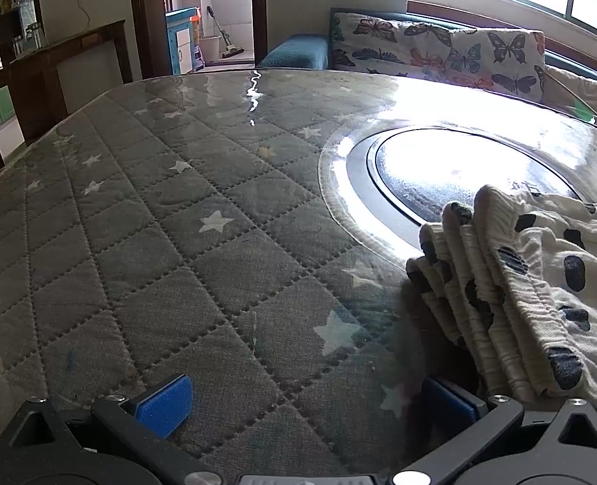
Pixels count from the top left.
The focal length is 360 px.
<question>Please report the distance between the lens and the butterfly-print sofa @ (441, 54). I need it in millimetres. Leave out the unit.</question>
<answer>1507</answer>
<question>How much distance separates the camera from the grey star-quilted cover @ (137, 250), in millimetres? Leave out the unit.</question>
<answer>222</answer>
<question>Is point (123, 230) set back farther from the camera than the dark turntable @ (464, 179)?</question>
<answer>No</answer>
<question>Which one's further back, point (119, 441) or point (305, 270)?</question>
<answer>point (305, 270)</answer>
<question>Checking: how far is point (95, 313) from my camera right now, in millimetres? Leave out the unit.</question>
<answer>183</answer>
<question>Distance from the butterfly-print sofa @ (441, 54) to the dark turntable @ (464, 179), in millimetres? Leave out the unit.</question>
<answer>1607</answer>
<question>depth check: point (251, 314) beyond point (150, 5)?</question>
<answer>No</answer>
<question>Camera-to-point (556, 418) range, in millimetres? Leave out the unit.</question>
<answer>67</answer>
